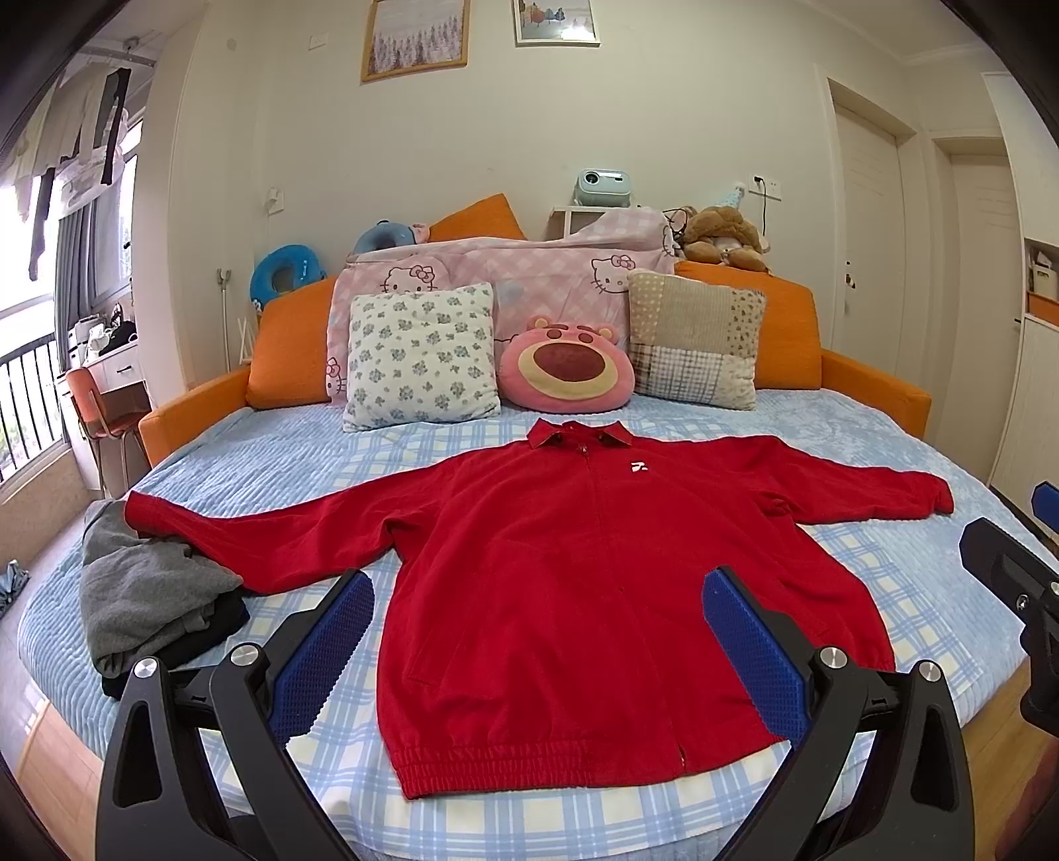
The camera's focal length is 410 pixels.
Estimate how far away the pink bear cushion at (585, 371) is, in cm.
105.7
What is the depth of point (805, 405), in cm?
106.9
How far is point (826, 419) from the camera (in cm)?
95.7
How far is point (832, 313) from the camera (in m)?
1.449
